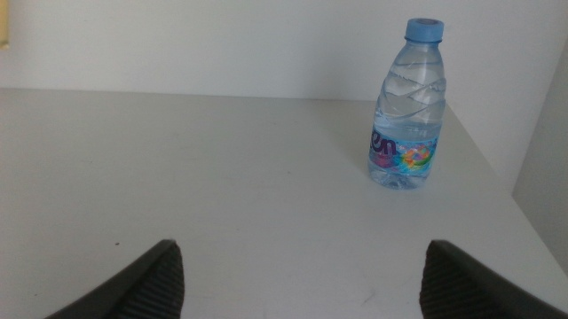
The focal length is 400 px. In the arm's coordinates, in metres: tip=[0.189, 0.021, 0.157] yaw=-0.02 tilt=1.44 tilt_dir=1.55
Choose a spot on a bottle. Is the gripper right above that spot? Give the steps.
Bottle: pixel (411, 101)
Where the gripper would land: below the image
Error right in the image ≈ 0.114 m
Error up in the image ≈ 0.270 m
Image right, in the arm's axes = (cos(yaw), sin(yaw)) = (cos(-0.02), sin(-0.02)) = (1.000, -0.020)
Image up, in the arm's axes = (-sin(yaw), cos(yaw)) = (0.020, 1.000)
Move = error right × image right + error up × image up = 0.114 × (1.000, -0.020) + 0.270 × (0.020, 1.000) = (0.119, 0.268) m
New position = tip + move = (0.189, 0.021) + (0.119, 0.268) = (0.308, 0.289) m
Length of the move = √(0.119² + 0.268²) = 0.293 m
Lined up (within 0.02 m)? 0.293 ≥ 0.02, so no
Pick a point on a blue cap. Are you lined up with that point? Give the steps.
Blue cap: pixel (424, 29)
Where the gripper would land: below the image
Error right in the image ≈ 0.113 m
Error up in the image ≈ 0.267 m
Image right, in the arm's axes = (cos(yaw), sin(yaw)) = (cos(-0.02), sin(-0.02)) = (1.000, -0.020)
Image up, in the arm's axes = (-sin(yaw), cos(yaw)) = (0.020, 1.000)
Move = error right × image right + error up × image up = 0.113 × (1.000, -0.020) + 0.267 × (0.020, 1.000) = (0.118, 0.265) m
New position = tip + move = (0.189, 0.021) + (0.118, 0.265) = (0.307, 0.286) m
Length of the move = √(0.118² + 0.265²) = 0.290 m
Lined up (within 0.02 m)? 0.290 ≥ 0.02, so no
